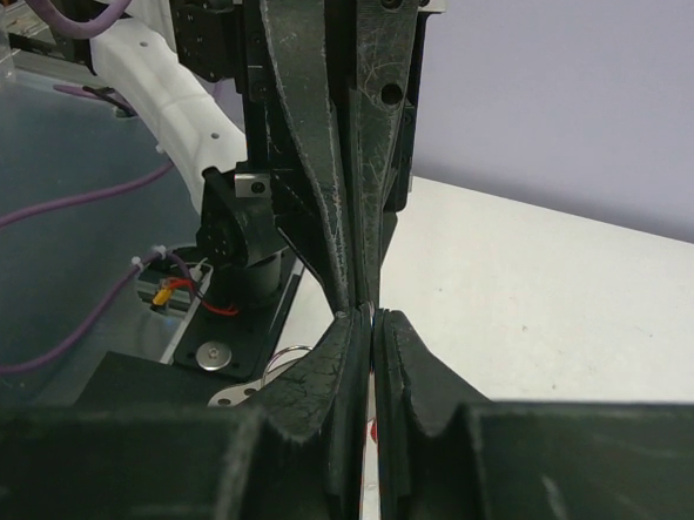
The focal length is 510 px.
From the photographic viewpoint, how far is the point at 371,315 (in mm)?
154

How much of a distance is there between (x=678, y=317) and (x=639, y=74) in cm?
28.9

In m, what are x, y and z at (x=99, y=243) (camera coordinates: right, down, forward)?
(-0.249, -0.017, 0.532)

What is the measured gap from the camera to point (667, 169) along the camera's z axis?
0.633 meters

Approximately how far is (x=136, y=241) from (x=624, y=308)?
1.793 ft

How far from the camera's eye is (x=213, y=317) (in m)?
0.481

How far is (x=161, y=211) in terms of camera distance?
0.575 metres

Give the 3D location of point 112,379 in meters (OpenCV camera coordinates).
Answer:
(-0.191, 0.098, 0.430)

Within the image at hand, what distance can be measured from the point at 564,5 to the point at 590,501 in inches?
24.32

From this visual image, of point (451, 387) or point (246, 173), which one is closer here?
point (451, 387)

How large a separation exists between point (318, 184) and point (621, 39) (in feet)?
1.753

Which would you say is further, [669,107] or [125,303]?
[669,107]

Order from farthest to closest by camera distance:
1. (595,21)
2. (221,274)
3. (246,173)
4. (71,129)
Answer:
(71,129)
(595,21)
(221,274)
(246,173)

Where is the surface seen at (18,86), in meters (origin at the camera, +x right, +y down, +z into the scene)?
(-0.438, -0.233, 0.707)

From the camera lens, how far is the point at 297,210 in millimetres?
197

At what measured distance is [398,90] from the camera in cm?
17.5

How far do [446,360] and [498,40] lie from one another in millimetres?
368

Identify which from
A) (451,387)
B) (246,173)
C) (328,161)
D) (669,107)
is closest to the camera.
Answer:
(451,387)

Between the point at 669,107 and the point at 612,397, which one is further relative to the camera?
the point at 669,107

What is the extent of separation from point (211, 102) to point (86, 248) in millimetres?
205

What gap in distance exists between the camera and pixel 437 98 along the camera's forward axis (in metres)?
0.638

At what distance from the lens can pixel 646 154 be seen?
0.626 m

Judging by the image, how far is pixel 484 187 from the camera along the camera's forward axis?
0.714 meters
